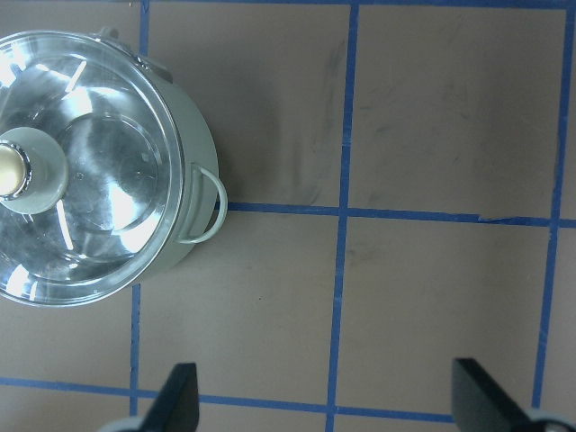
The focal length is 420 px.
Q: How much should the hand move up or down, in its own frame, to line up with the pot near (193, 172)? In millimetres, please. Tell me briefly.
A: It's 77mm up in the gripper's frame.
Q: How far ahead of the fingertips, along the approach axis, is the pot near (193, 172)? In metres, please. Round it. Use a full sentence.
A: Measured along the approach axis, the fingertips are short of the pot near (193, 172) by 0.21m.
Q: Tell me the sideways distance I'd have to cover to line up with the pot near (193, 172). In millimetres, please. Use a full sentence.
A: Laterally, the pot near (193, 172) lies away from the gripper tips by 96mm to the left.
